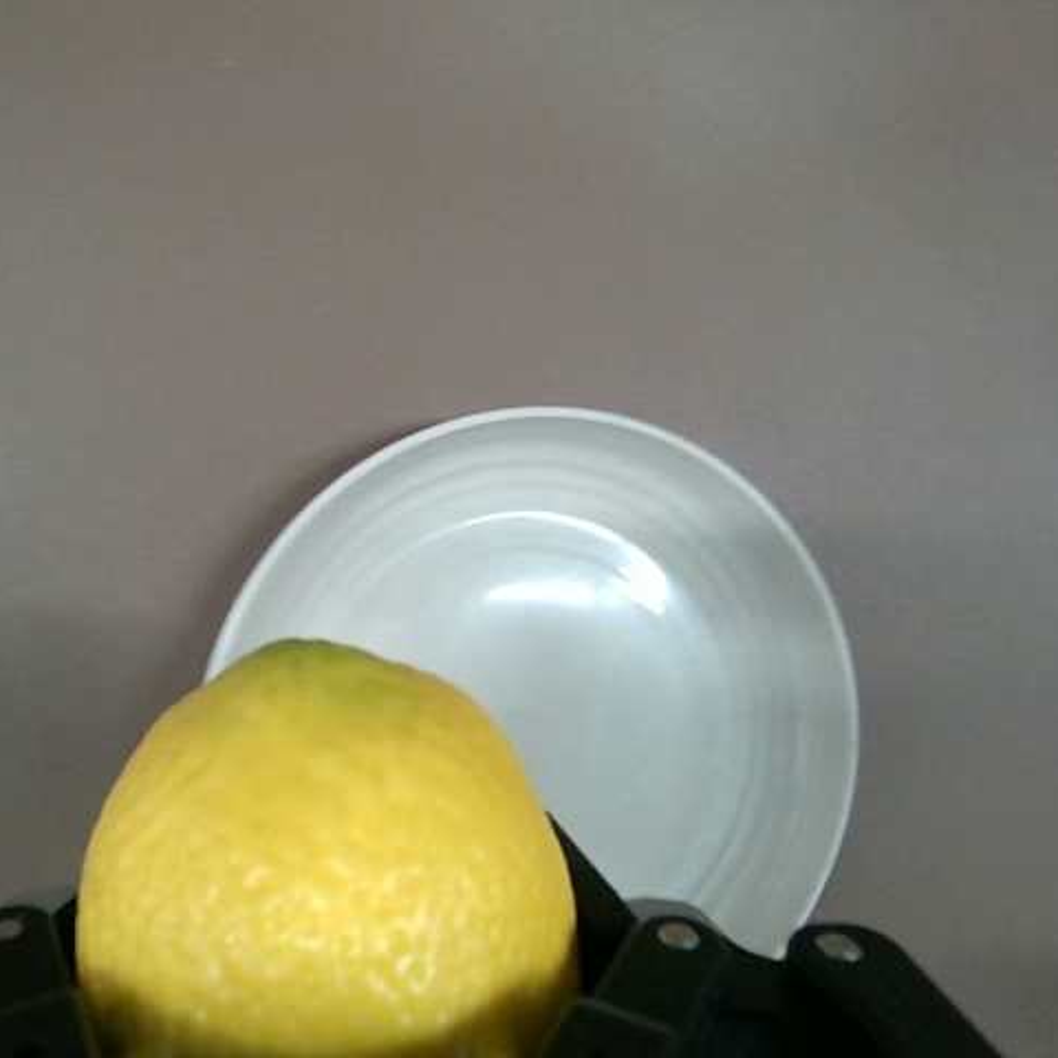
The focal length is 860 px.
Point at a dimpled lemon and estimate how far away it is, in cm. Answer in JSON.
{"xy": [322, 876], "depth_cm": 8.4}
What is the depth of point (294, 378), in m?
0.253
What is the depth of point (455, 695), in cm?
11.0
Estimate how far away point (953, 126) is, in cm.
30.0
